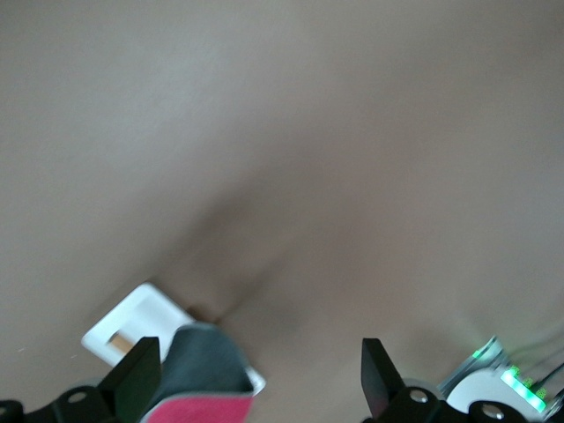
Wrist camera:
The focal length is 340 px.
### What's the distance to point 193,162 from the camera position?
Around 16.3 inches.

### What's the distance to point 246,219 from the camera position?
Around 17.6 inches.

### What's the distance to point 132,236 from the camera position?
Around 16.3 inches.

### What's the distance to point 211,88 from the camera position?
Around 15.8 inches.

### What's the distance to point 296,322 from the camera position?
Around 19.8 inches.

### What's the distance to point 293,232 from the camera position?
Around 18.5 inches.

